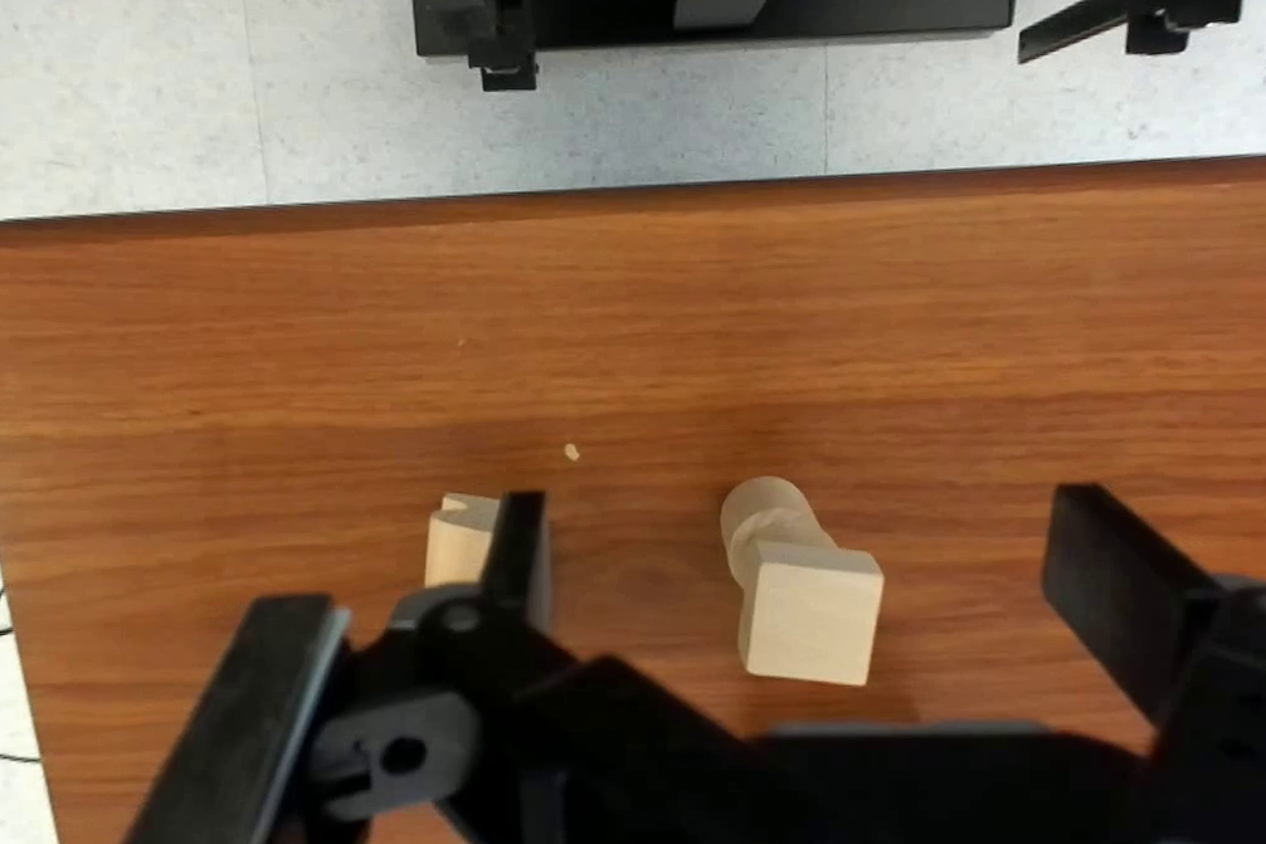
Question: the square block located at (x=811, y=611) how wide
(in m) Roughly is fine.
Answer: Approximately 0.03 meters.

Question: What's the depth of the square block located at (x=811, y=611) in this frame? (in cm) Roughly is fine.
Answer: Depth: 24 centimeters.

